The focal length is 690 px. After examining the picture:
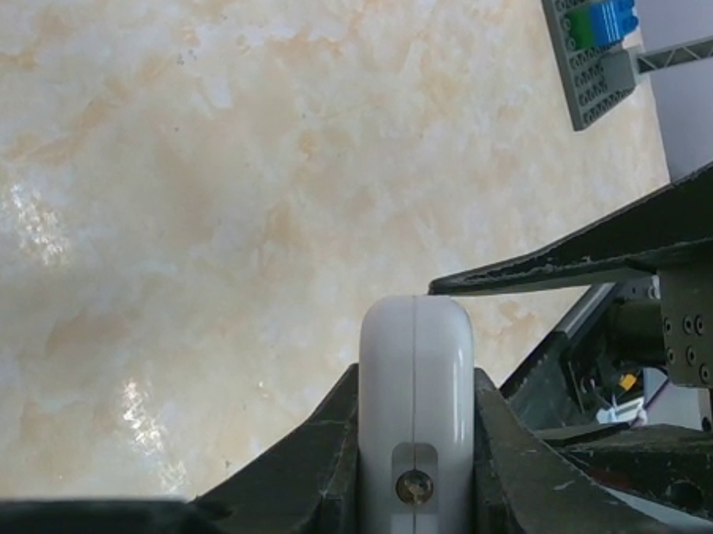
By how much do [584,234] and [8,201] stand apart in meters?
0.203

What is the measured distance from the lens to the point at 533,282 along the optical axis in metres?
0.199

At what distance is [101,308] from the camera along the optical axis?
0.281m

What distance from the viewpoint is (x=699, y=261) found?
0.193m

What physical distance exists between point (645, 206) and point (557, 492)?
0.375 ft

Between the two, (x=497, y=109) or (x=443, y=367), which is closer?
(x=443, y=367)

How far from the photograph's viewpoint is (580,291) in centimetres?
58.3

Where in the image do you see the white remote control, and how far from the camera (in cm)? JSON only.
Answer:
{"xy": [416, 455], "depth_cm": 9.4}

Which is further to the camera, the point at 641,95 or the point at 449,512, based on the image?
the point at 641,95

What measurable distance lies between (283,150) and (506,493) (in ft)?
0.955

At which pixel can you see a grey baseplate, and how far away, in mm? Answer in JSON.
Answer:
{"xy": [590, 86], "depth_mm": 598}

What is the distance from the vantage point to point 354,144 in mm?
391

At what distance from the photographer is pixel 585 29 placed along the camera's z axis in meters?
0.567

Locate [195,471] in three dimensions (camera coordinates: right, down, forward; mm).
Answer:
(-71, 91, 304)

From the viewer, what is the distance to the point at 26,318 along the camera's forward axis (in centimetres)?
26.0

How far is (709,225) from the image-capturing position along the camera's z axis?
15.8 cm

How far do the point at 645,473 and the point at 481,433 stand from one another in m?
0.089

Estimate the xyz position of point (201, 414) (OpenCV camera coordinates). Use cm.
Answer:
(-6.8, 6.6, 30.9)

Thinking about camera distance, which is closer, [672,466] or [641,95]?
[672,466]
